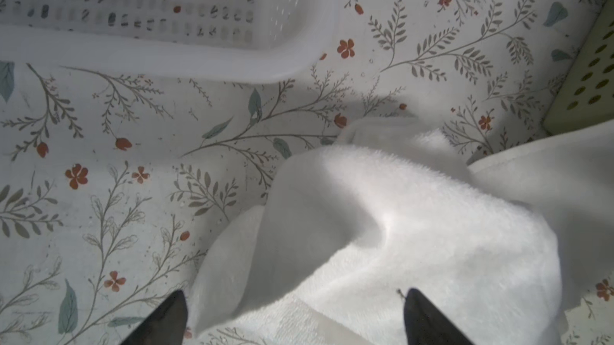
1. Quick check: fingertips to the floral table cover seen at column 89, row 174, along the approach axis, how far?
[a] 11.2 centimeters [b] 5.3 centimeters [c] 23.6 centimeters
a
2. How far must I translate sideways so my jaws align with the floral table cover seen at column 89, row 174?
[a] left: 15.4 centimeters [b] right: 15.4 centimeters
a
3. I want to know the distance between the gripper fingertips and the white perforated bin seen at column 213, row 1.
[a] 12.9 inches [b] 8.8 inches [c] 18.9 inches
b
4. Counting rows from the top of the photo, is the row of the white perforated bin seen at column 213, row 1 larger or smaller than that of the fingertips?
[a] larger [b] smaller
b
